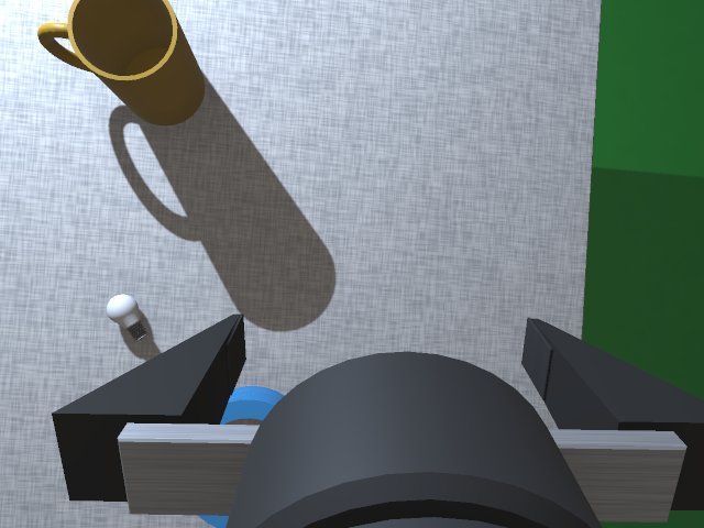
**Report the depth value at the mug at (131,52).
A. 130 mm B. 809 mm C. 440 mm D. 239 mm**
C.

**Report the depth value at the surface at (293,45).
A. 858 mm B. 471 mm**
B.

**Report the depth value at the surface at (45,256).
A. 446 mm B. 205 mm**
A.

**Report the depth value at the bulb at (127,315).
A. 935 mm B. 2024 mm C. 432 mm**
C.

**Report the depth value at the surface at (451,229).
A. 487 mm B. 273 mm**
A.

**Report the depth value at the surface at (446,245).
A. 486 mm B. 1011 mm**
A.

